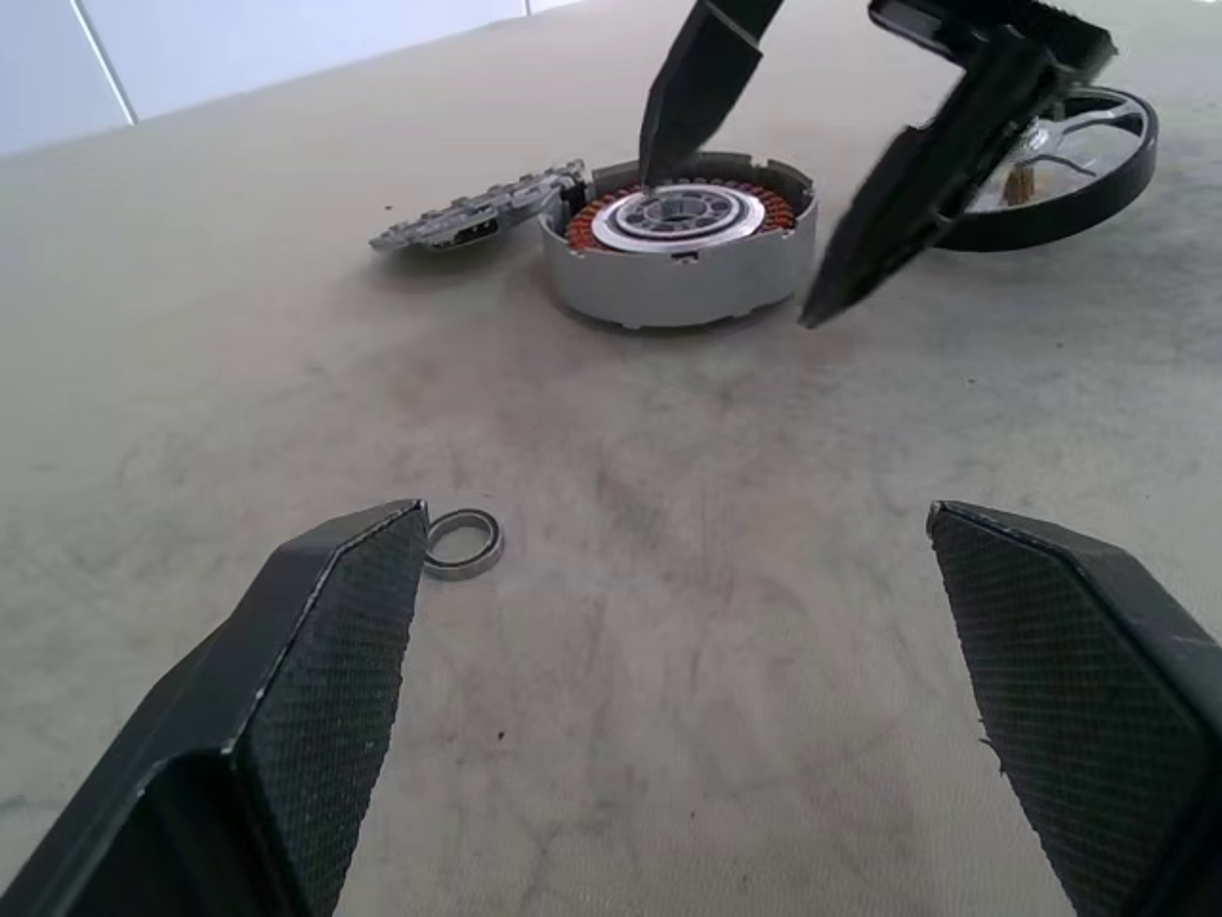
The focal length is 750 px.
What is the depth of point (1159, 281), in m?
0.224
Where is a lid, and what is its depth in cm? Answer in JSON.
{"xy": [468, 209], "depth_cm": 28.6}
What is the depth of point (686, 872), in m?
0.114
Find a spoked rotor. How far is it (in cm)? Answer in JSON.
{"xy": [1079, 165], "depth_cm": 23.4}
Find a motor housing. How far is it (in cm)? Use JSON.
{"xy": [678, 239], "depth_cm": 23.2}
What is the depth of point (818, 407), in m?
0.193
